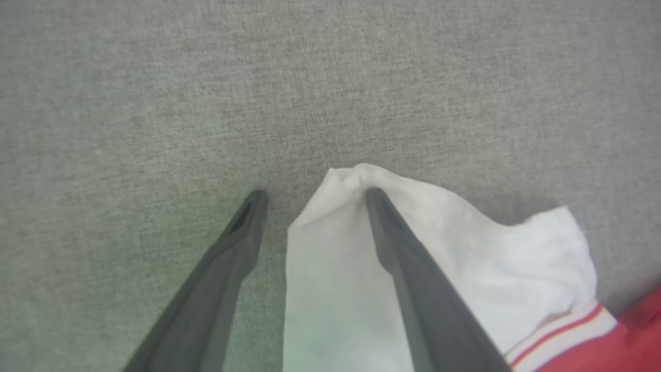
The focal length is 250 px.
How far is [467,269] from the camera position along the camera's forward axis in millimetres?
110

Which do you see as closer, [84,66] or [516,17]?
[84,66]

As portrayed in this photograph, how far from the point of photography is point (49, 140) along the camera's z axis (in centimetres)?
9.3

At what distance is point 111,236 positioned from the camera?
3.81 inches

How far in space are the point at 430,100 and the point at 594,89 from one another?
90 mm

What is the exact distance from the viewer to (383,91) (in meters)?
0.11

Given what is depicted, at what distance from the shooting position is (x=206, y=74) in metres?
0.10

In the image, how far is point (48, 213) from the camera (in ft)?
0.31

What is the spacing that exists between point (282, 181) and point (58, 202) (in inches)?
3.42

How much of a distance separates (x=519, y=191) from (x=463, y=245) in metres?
0.04

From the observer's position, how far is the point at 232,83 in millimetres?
101

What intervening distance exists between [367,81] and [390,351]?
0.11 m

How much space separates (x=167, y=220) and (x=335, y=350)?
0.09m

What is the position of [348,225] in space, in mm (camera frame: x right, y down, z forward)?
(8, 21, 107)

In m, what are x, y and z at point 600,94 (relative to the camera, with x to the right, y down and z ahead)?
(0.136, -0.041, 0.121)

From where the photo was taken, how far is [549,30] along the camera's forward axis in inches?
4.61

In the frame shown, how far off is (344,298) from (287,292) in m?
0.02

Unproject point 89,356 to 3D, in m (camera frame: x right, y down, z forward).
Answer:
(-0.099, 0.075, 0.097)

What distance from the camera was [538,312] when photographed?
11.3 cm
